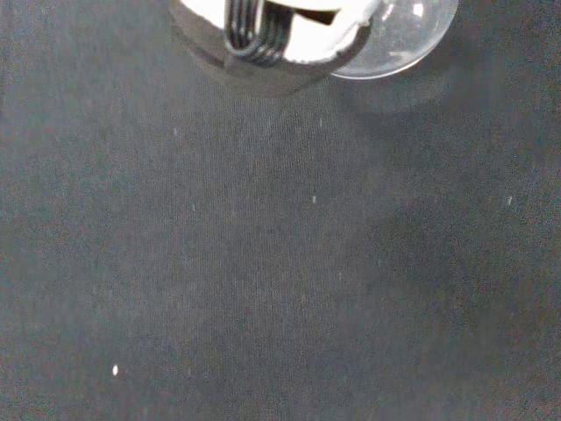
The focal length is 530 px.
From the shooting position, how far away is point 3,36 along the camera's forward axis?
210 millimetres

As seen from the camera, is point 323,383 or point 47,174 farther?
point 47,174

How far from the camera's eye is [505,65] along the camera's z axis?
0.171 meters

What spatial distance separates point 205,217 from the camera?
17.0cm

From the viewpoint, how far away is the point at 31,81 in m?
0.201

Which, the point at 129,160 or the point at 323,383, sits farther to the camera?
the point at 129,160

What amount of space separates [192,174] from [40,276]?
0.058 m

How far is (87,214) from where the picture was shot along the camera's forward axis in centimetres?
17.8

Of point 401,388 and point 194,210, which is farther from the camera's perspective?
point 194,210

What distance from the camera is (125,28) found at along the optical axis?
20.1 centimetres

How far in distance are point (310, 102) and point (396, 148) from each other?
0.033 m

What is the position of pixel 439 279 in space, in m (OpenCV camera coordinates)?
(0.044, 0.019, 0.152)

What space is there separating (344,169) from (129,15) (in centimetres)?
10.4

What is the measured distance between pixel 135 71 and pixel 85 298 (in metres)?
0.082

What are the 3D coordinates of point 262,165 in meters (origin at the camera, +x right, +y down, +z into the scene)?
(-0.007, -0.015, 0.173)

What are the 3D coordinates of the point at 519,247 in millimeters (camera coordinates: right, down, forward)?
(66, 10, 151)

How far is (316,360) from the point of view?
0.491 ft

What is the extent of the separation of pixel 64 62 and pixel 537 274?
0.577ft

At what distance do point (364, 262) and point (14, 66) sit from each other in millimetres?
151

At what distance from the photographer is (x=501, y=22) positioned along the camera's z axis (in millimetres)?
176

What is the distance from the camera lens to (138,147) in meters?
0.183
